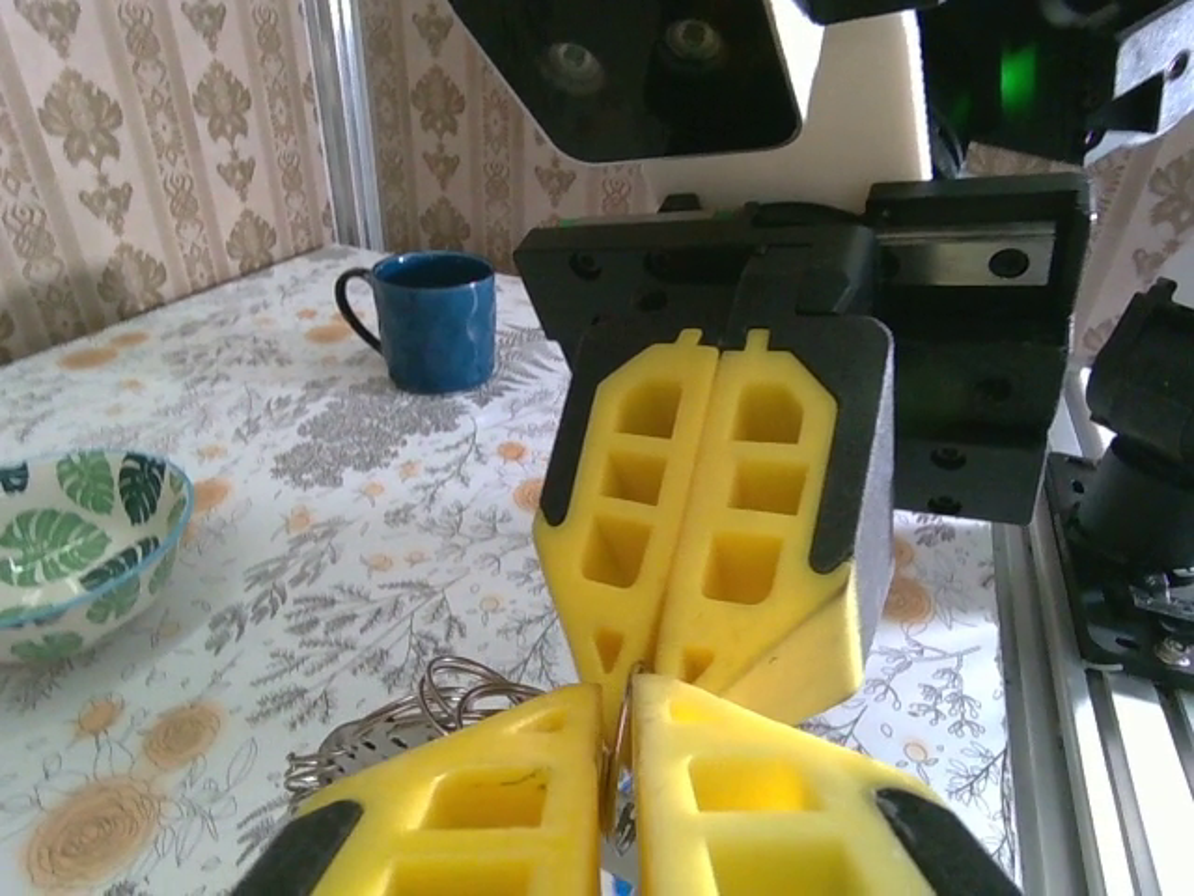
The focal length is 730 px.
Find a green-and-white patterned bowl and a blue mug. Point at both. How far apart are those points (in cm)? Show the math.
Green-and-white patterned bowl: pixel (75, 542), depth ≈ 35.8 cm
Blue mug: pixel (426, 322), depth ≈ 50.5 cm
Difference across the image ≈ 19.4 cm
Depth difference = 50.5 − 35.8 = 14.7 cm
Total distance = √(difference across the image² + depth difference²) = √(19.4² + 14.7²) = 24.3 cm
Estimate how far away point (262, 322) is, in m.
0.646
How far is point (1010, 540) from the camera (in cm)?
42.9
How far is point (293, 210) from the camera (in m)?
0.804
